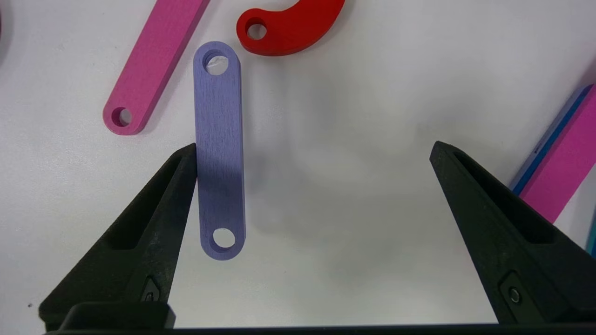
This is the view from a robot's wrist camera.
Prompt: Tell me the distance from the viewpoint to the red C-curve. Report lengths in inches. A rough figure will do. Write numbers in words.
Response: Five inches

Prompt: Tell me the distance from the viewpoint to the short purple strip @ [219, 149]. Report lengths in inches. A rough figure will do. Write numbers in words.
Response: Five inches

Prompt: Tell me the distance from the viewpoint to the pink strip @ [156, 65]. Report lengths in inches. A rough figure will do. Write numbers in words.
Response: Five inches

